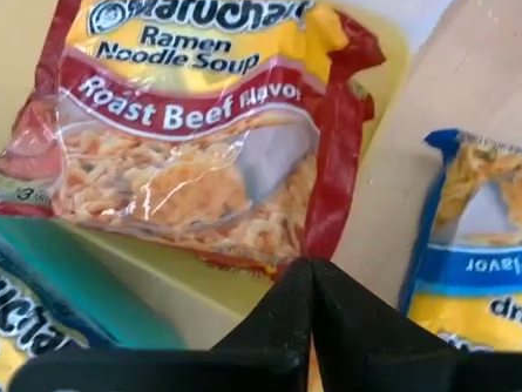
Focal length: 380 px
In three-dimensional space, how far apart are the red packet at (186, 131) and point (378, 186)?
roughly 11.7 centimeters
From where this photo was taken, how far away is the red packet at (186, 131)?
roughly 14.6 centimeters
Tell me how far into the scene point (335, 70) sits, measured from the camera.
roughly 15.6 centimeters
Which of the two, point (336, 377) or point (399, 253), is further from the camera?
point (399, 253)
How far from the camera would you say point (378, 186) is?
roughly 21.3 centimeters
Range to point (438, 26)?
roughly 22.9 centimeters
So how far away from us is point (208, 232) in this picture?
roughly 14.0 centimeters
Give me the range from the camera to point (261, 10).
roughly 15.5 centimeters
